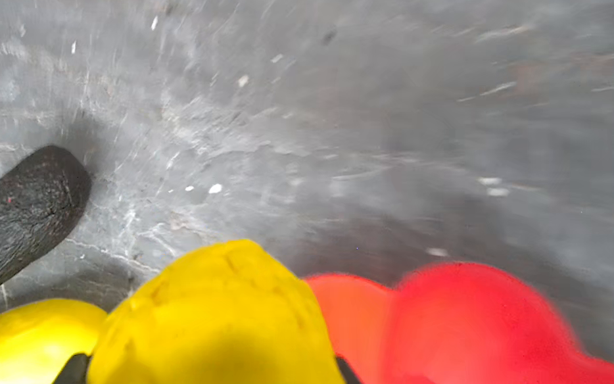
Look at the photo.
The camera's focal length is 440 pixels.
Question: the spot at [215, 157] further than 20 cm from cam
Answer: yes

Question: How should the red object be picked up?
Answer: Grip it gently around its sides, in case it's soft and bruises.

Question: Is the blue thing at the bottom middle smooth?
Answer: It's yellow, not blue.

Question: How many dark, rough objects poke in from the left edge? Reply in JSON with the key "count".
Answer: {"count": 1}

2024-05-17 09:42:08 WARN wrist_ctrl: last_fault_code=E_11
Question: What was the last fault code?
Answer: E_11

